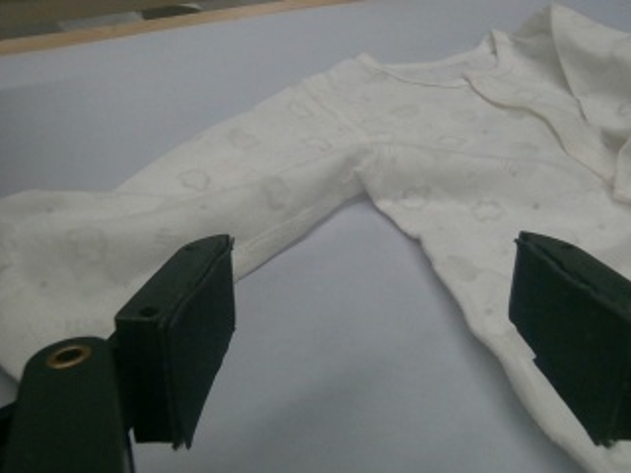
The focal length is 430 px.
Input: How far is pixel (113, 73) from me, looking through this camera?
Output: About 11.5 inches.
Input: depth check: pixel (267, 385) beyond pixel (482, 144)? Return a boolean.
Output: False
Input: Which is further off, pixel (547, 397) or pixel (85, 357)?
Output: Pixel (547, 397).
